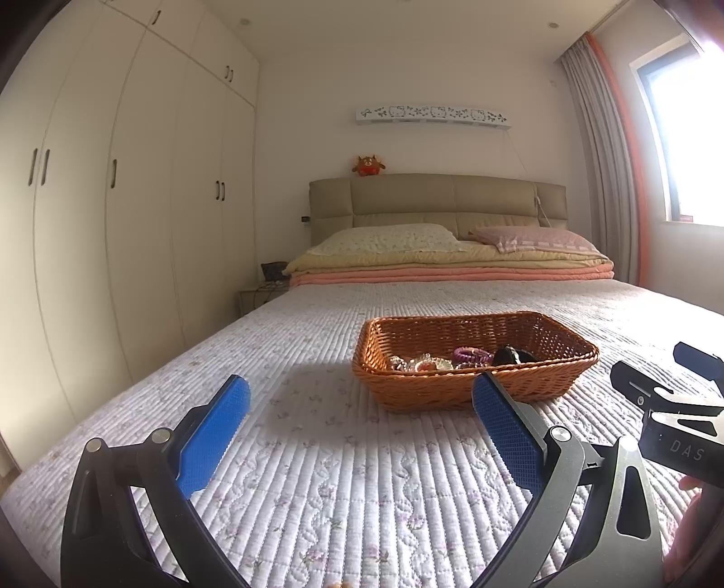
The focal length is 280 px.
Query: Tell me the depth offset from pixel (362, 516) to pixel (462, 70). Give it in inches. No need to be exact.
Result: Approximately 55 in.
Query: What's the camera depth reading for pixel (179, 279), in inches? No need to be exact.
Result: Approximately 47 in.
Query: Say which is nearer to the lens: pixel (468, 510) or pixel (122, 297).
Result: Pixel (468, 510).
Query: which one closer to camera, pixel (419, 273) or pixel (503, 475)?
Result: Pixel (503, 475).
